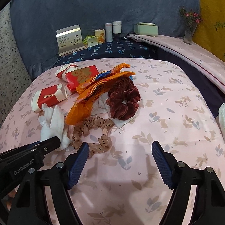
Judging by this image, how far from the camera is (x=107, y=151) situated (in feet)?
0.535

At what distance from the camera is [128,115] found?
18.4 centimetres

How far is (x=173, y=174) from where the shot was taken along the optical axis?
0.203 feet

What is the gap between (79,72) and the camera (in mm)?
264

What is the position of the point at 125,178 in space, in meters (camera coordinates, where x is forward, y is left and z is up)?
(0.132, -0.017, -0.094)

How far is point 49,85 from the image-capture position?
0.341m

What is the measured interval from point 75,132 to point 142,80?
8.88 inches

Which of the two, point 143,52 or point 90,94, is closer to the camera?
point 90,94

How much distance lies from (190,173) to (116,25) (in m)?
1.058

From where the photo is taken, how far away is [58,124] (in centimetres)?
16.2

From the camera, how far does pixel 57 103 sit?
0.832ft

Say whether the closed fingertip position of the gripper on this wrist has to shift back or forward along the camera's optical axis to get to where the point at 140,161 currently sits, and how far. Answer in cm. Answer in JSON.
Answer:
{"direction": "forward", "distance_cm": 2.0}

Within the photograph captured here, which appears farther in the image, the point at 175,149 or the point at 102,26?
the point at 102,26

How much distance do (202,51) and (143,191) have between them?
42.07 inches

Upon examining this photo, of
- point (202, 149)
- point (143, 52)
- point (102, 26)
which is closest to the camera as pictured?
point (202, 149)

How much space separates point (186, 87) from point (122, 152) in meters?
0.261

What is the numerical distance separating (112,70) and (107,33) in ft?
2.744

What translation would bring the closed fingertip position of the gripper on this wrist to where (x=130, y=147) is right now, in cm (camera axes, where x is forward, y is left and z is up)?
(3.8, -1.8, -1.4)

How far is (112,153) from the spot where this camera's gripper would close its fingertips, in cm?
4.2

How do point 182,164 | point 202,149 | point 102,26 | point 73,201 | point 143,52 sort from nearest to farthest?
point 182,164 < point 73,201 < point 202,149 < point 143,52 < point 102,26

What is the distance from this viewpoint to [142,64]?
36.2cm

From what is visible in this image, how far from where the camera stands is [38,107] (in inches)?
8.22

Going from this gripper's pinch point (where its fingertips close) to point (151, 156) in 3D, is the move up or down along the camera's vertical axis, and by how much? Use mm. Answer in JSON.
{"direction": "down", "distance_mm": 28}

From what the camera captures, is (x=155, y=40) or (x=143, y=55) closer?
(x=155, y=40)

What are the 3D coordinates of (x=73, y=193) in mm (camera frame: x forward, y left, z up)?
(119, 62, -121)

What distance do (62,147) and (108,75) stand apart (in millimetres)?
154

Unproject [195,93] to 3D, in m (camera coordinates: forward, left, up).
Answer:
(0.235, -0.233, 0.058)
